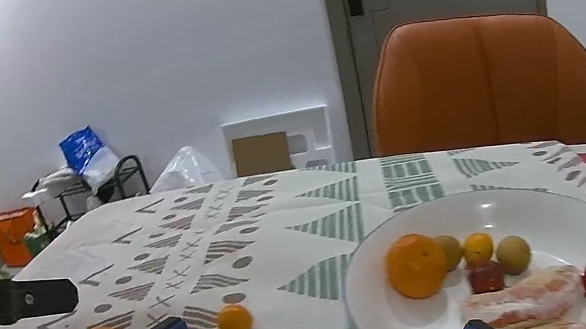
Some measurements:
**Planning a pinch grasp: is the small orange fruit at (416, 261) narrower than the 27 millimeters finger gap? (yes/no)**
no

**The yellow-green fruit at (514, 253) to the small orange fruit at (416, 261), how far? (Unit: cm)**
Somewhere around 7.2 centimeters.

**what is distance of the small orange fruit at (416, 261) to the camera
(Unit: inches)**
The small orange fruit at (416, 261) sits about 10.6 inches away.

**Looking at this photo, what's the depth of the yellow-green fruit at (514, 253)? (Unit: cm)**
Looks like 27.2 centimeters.

